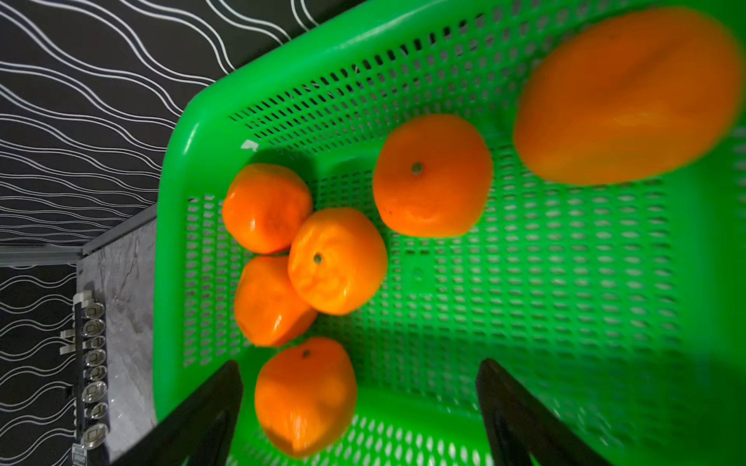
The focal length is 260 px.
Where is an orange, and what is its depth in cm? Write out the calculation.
Position in the image: (433, 167)
Opposite edges: (374, 171), (492, 179)
Apparent span = √((492 − 374)² + (179 − 171)²) = 118 px
Actual span ≈ 6.9 cm
Depth = focal length × actual span / apparent span = 260 × 6.9 / 118 = 15.2 cm
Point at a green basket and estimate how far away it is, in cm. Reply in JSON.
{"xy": [591, 284], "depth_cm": 15.4}
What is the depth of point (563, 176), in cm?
13.4
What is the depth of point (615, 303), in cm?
14.8
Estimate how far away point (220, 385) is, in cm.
8.2
